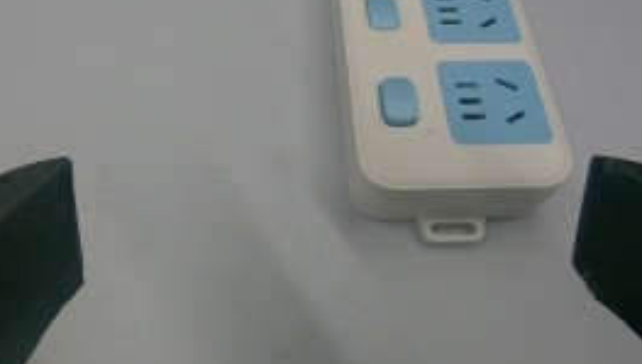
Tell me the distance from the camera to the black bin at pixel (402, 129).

not in view

From where the camera stands, is the small blue switch at pixel (396, 101) or the surface at (631, 37) closer?

the small blue switch at pixel (396, 101)

